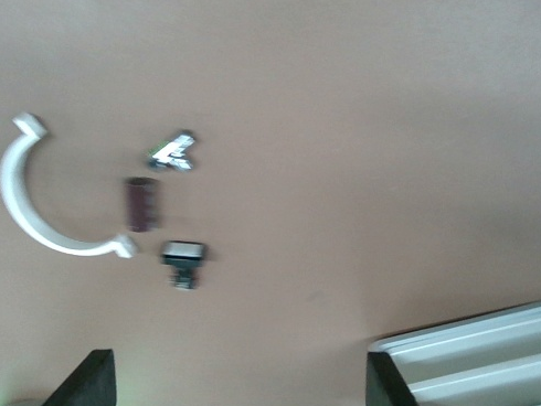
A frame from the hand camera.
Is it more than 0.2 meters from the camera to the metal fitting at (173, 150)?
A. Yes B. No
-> A. Yes
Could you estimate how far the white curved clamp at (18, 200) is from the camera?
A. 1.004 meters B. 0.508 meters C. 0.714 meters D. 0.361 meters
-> B. 0.508 meters
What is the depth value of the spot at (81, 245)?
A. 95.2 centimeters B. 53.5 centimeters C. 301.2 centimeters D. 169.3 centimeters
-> B. 53.5 centimeters
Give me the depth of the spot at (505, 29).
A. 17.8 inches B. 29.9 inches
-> A. 17.8 inches
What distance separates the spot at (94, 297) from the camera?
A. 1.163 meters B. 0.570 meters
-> B. 0.570 meters
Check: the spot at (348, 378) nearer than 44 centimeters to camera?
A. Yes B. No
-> B. No
